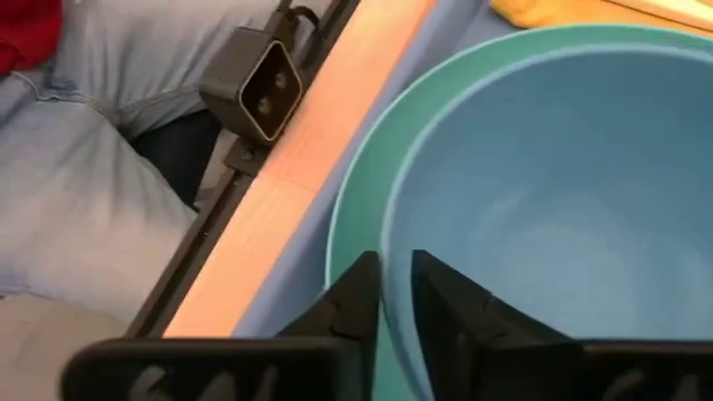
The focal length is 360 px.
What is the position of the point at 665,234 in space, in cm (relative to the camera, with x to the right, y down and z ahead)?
(11.7, 1.2, 13.5)

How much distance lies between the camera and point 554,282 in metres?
0.144

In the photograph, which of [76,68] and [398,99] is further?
[76,68]

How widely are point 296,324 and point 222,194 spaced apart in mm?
164

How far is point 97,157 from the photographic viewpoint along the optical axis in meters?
0.441

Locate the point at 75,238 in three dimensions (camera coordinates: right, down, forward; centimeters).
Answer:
(-32.4, 4.1, 40.8)

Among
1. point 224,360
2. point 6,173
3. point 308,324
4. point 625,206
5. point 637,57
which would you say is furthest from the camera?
point 6,173

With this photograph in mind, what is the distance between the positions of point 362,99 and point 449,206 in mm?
114

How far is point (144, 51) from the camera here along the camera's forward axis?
491 millimetres

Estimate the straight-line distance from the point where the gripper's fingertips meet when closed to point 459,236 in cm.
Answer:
4.2

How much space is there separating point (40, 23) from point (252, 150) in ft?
1.465

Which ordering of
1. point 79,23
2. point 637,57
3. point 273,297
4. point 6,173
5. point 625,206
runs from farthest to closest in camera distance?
point 79,23
point 6,173
point 273,297
point 625,206
point 637,57

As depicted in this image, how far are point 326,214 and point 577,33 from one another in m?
0.156

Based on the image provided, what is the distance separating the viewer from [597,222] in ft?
0.469

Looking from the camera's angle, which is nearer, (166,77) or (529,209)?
(529,209)

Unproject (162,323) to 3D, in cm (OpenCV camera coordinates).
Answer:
(-10.3, 6.4, 18.8)

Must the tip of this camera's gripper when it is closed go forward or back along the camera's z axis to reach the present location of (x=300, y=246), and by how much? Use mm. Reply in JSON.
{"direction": "forward", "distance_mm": 62}

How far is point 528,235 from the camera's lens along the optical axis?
0.145m

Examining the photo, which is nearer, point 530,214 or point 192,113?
point 530,214

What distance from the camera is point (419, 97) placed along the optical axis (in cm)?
18.0

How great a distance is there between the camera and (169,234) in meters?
0.422

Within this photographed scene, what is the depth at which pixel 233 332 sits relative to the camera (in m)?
0.160

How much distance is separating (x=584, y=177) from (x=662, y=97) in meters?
0.036

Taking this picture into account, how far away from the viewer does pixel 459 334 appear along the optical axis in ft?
0.220

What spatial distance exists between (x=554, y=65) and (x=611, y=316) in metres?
0.100

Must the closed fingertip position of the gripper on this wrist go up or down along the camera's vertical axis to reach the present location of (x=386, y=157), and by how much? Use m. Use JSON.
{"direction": "up", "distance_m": 0.040}

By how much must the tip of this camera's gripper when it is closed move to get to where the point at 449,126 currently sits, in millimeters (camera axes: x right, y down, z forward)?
(19, -43, 8)
